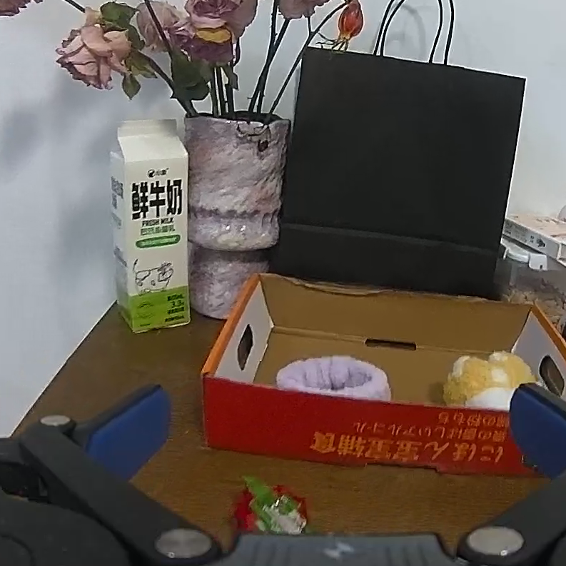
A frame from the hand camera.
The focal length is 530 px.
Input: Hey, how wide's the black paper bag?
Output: It's about 24.9 cm across.
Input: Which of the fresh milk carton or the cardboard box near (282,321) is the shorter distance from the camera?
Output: The fresh milk carton is closer.
